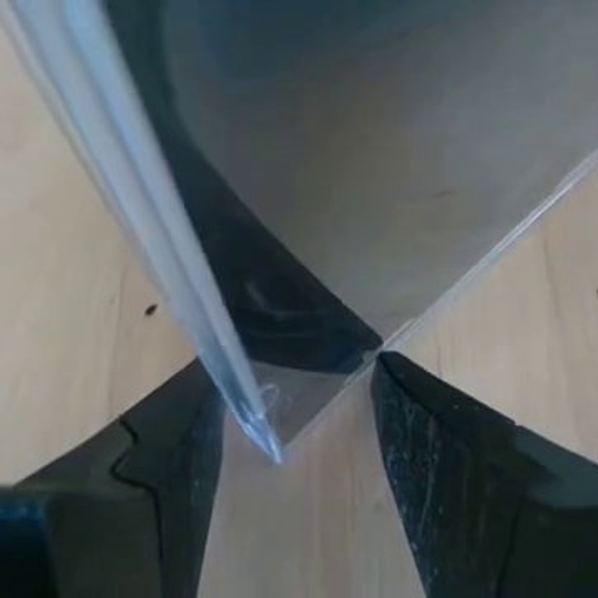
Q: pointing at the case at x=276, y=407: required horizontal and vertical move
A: Adjust 0.5 centimeters left and 0.4 centimeters down.
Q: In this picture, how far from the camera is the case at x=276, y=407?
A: Close to 11.0 centimeters.
